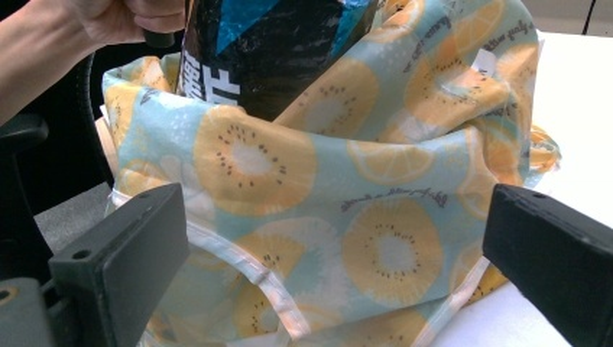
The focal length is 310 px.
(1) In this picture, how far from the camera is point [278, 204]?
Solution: 12.6 cm.
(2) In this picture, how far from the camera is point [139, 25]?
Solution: 25.0 cm.
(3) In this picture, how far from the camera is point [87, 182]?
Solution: 143.4 cm.
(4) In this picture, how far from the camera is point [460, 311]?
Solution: 17.1 cm.
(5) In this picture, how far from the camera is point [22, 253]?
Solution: 42.8 cm.
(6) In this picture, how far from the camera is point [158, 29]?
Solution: 25.0 cm.
